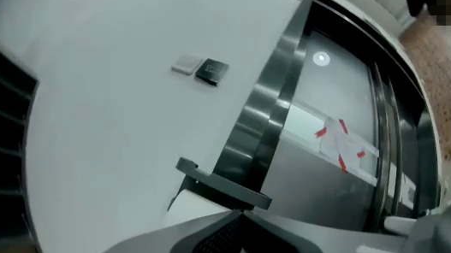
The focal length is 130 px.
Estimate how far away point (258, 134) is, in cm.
31.2
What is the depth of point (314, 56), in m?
0.717
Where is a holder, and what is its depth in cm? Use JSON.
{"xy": [223, 189], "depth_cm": 19.4}
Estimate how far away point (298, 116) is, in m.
0.592
